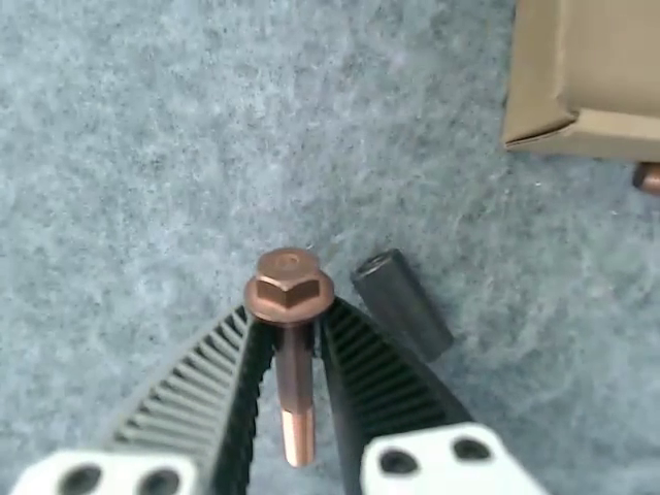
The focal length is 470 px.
Estimate how far from the lens the loose sleeve at column 402, row 303 is. In metres, please. Use a full sentence. The z-distance from the camera to the loose sleeve at column 402, row 303 is 0.135m.
Can you tell me which is farther away, the bolt at column 294, row 341 or the spot at column 185, row 25? Use a full sentence. Between the spot at column 185, row 25 and the bolt at column 294, row 341, the one that lies farther from the camera is the spot at column 185, row 25.
What distance is the spot at column 431, row 240 from the camera at? In metres, please. Use a full sentence. From the viewpoint of this photo, the spot at column 431, row 240 is 0.144m away.
